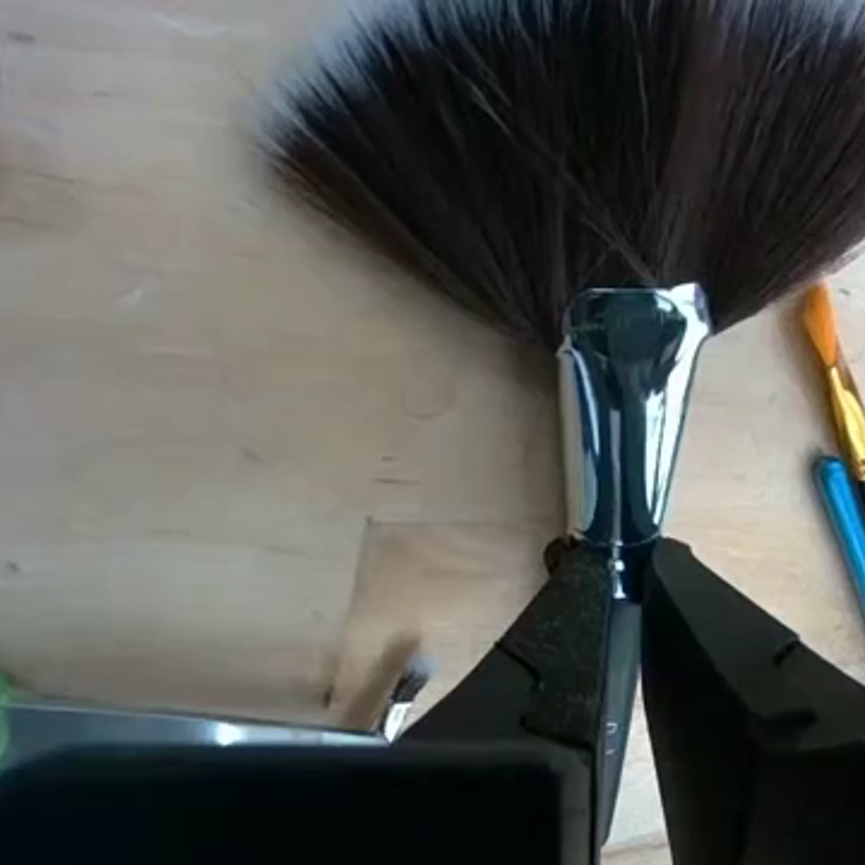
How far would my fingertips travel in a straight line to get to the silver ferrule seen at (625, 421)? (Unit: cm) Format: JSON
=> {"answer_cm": 2.5}
